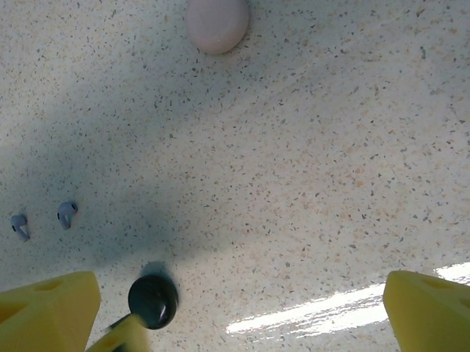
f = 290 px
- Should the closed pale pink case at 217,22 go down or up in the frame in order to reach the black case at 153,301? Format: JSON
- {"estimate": "down"}
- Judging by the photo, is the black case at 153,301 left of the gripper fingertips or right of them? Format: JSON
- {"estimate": "left"}
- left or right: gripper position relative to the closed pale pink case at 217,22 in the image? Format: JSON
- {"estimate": "right"}
